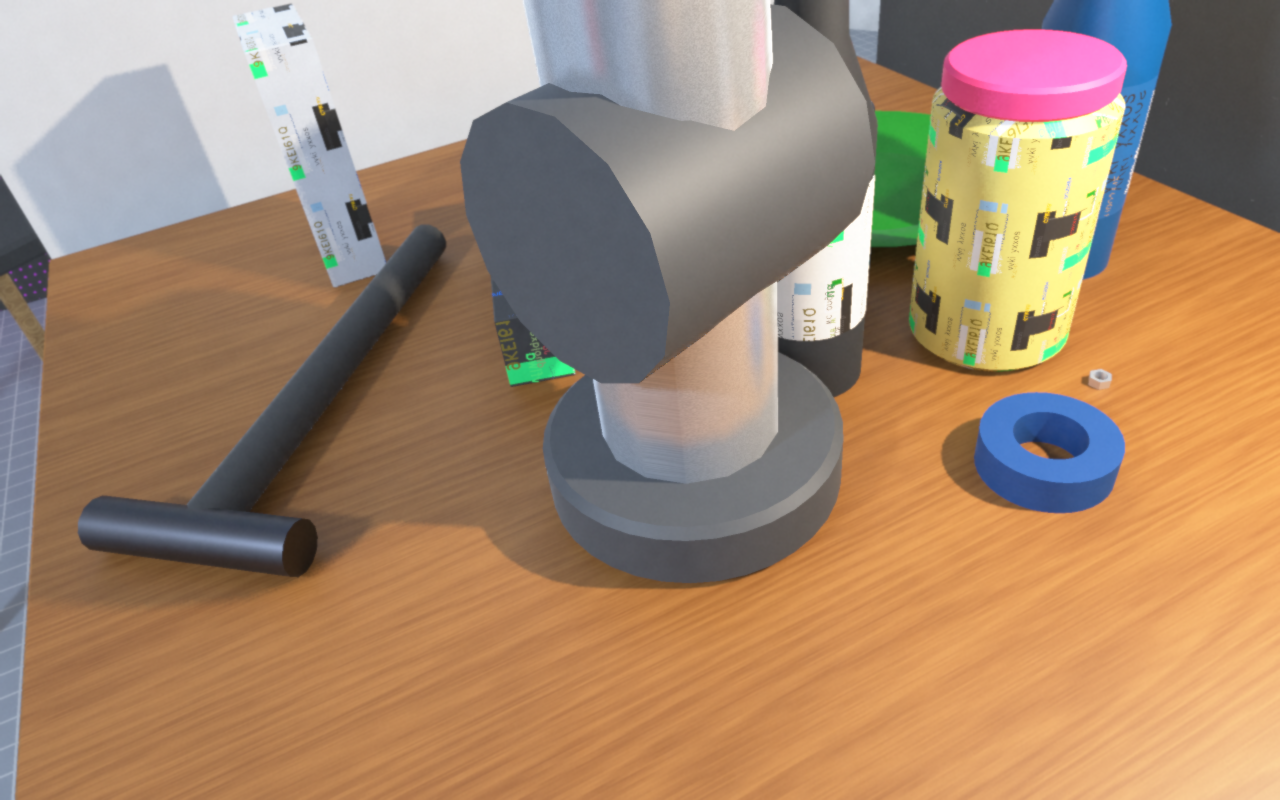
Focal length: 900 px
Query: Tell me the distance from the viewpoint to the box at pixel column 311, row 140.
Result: 549 mm
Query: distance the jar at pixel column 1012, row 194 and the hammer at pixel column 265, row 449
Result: 377 mm
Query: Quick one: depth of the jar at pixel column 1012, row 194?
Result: 402 mm
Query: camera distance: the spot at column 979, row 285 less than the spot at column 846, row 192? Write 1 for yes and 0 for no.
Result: 0
